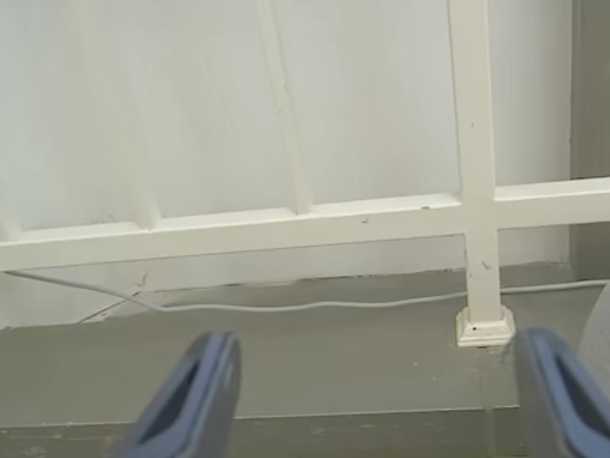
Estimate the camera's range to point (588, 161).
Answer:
About 90.4 cm
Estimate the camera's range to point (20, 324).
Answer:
About 108.9 cm
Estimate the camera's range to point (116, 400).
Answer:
About 85.0 cm
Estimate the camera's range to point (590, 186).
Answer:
About 74.3 cm
